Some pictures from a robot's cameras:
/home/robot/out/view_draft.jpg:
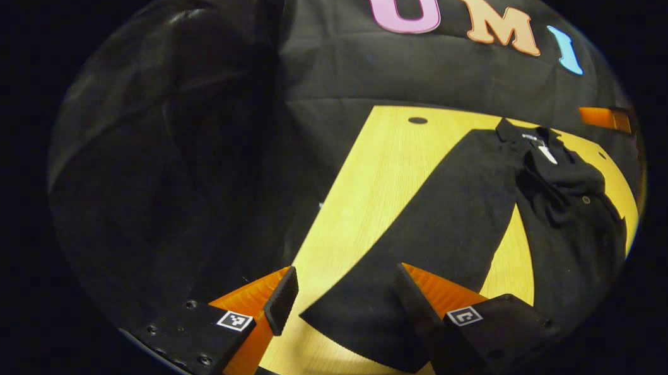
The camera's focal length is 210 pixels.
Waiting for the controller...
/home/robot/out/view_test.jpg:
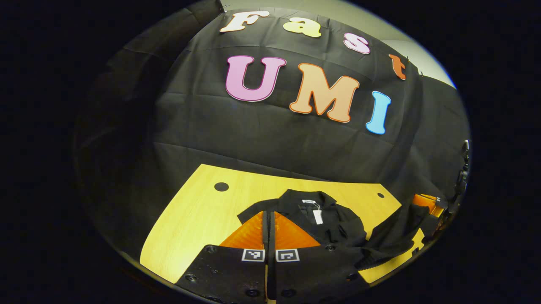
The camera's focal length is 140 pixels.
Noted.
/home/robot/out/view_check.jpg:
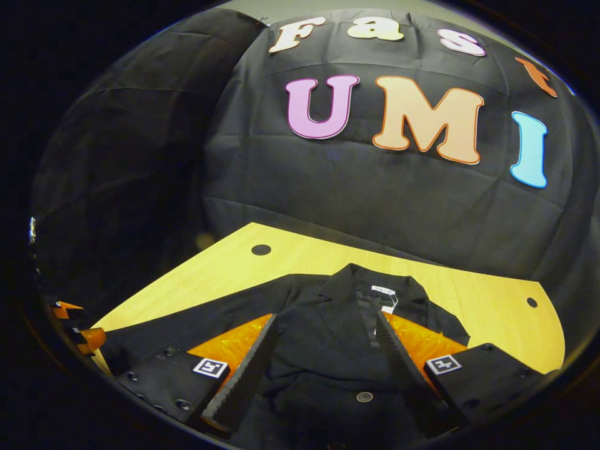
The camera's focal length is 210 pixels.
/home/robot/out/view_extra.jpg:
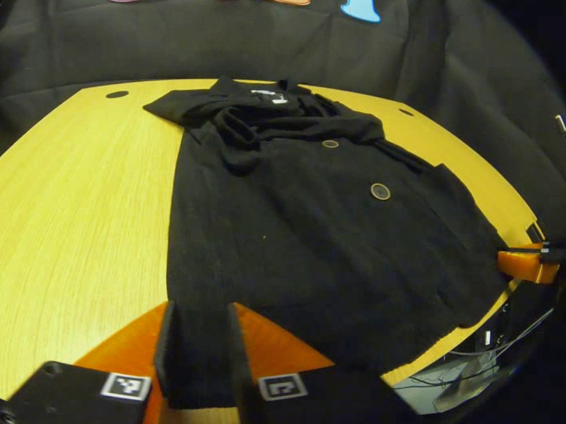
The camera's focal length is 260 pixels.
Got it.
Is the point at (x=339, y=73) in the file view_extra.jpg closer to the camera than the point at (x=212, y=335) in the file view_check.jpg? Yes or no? no
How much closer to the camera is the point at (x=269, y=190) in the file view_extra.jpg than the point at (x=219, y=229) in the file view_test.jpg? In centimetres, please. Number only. 4.0
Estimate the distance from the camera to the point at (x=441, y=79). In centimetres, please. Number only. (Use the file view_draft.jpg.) 56.0
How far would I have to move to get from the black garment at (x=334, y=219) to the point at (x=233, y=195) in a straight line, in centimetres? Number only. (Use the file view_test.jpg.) 34.3
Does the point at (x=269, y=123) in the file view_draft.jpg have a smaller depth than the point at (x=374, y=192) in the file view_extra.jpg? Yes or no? no
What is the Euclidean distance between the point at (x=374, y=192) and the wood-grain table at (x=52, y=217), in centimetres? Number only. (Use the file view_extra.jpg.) 30.9
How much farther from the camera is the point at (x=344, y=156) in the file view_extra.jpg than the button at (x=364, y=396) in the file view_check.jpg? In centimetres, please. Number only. 14.0
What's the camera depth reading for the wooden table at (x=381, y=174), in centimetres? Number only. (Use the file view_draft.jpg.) 30.0
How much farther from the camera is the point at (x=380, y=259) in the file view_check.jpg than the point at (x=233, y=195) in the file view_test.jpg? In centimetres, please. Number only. 11.8
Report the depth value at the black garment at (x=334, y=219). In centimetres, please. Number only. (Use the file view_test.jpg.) 35.1
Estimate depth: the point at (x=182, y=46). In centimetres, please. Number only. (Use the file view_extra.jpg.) 57.7
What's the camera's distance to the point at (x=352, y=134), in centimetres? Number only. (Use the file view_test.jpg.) 63.2
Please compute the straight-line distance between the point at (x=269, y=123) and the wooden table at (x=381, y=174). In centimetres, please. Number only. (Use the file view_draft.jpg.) 58.8
